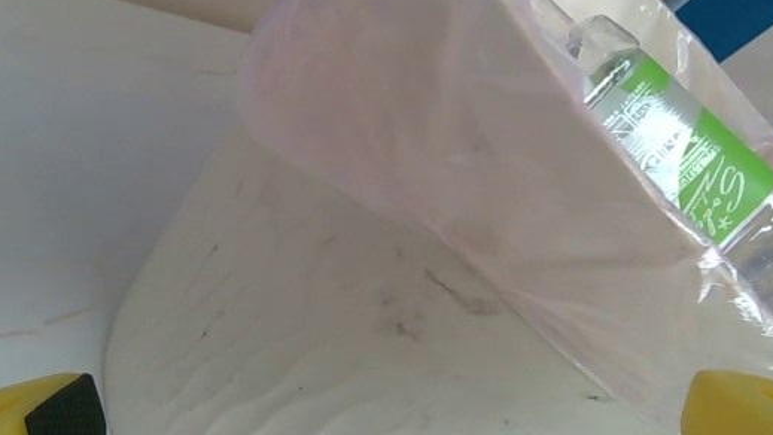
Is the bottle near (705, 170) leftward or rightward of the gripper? Pretty sure it's right.
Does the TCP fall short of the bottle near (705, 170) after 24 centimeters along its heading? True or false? False
